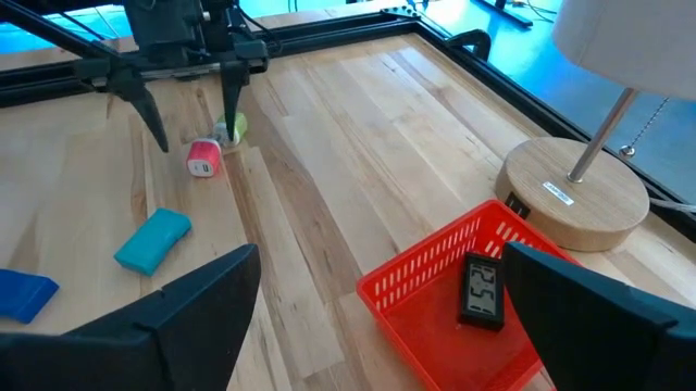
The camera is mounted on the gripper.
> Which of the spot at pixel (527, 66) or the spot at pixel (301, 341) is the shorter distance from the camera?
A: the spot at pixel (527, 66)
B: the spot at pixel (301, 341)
B
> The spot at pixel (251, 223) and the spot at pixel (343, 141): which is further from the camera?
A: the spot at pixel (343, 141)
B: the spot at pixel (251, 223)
A
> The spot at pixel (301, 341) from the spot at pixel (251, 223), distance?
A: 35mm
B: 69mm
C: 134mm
C
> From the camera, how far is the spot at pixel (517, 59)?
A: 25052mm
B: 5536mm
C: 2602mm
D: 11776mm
C
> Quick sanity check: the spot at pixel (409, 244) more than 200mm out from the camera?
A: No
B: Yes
B
